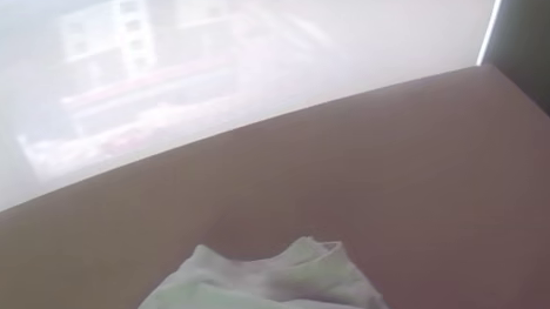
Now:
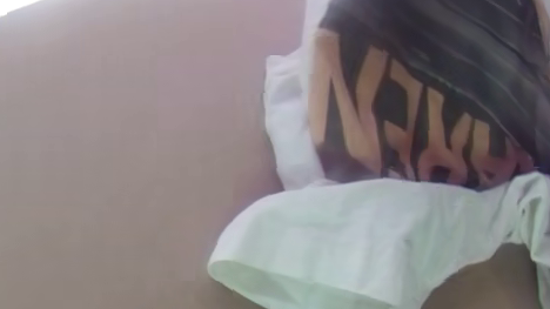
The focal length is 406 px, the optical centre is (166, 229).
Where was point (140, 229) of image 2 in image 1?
out of view
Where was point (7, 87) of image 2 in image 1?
[118, 248]
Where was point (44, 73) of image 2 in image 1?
[147, 239]
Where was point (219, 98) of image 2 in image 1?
[279, 271]
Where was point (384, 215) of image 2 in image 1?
out of view
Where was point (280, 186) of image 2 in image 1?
out of view
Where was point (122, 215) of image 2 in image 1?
out of view
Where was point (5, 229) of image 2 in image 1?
out of view
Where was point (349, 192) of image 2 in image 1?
out of view
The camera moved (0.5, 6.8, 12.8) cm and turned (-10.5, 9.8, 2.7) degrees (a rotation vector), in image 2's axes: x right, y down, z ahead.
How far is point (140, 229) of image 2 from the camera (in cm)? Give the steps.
Match in image 1: out of view, so can't triangulate
Estimated depth ~ 26.8 cm
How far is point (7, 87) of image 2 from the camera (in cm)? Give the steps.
Match in image 1: (118, 248)
Lens distortion: too large to triangulate
Estimated depth ~ 32.8 cm
